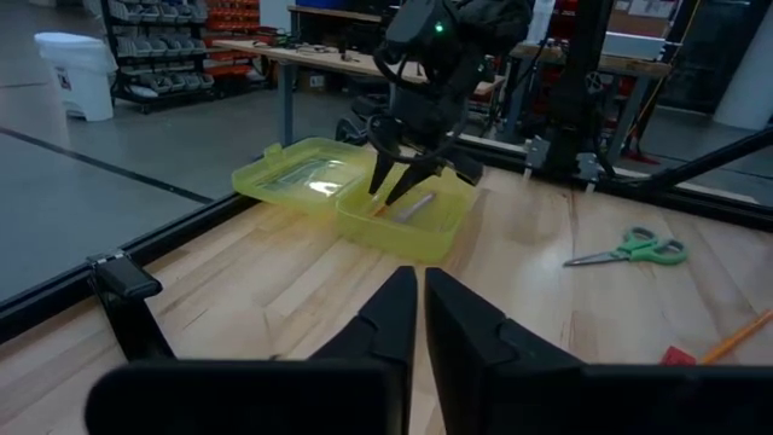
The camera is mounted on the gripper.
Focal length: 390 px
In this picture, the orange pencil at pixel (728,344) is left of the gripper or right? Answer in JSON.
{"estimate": "right"}
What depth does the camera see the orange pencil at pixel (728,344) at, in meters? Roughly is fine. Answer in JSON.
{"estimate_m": 0.36}
